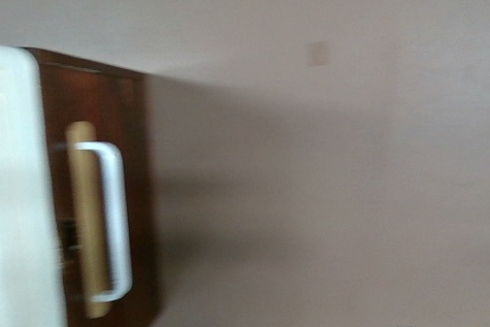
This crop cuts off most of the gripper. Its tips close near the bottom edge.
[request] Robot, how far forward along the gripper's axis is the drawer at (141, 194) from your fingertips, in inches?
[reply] 14.4 inches.
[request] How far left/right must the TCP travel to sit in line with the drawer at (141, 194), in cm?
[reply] Left by 20.1 centimeters.
